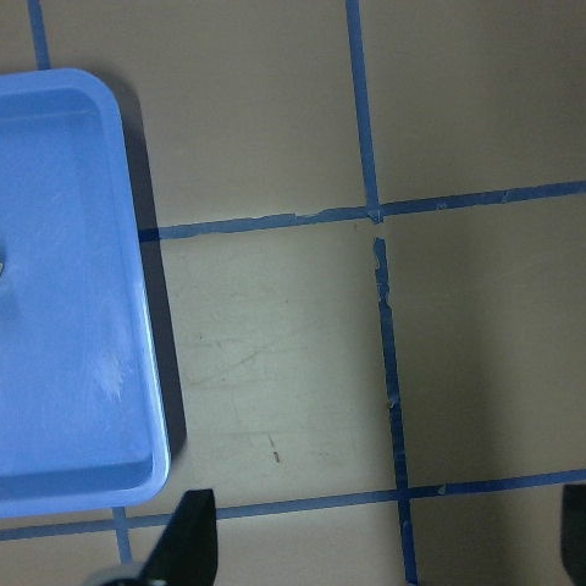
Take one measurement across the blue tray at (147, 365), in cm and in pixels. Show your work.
Real span ≈ 33.1 cm
Opposite edges: (18, 74), (60, 512)
Apparent span = √((60 − 18)² + (512 − 74)²) = 440 px
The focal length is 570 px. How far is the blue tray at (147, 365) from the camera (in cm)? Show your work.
Depth = focal length × real span ÷ apparent span = 570 × 33.1 ÷ 440 = 42.9 cm
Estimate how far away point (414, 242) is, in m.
0.449
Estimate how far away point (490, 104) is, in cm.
43.6
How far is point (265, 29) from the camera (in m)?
0.427
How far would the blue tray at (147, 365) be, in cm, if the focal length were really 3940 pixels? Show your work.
Depth = focal length × real span ÷ apparent span = 3940 × 33.1 ÷ 440 = 296.4 cm
